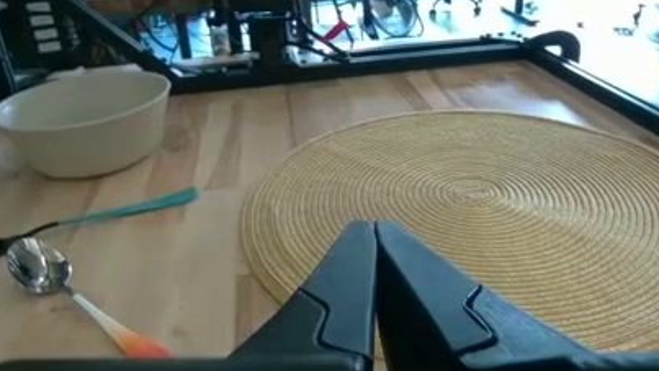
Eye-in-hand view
Q1. How far away from the viewer does the surface at (427, 219) sit?
A1. ~40.8 centimetres

Q2. How far away from the viewer does the surface at (546, 285) sit?
A2. ~33.3 centimetres

Q3. How far away from the viewer does the surface at (103, 352) sit?
A3. ~31.4 centimetres

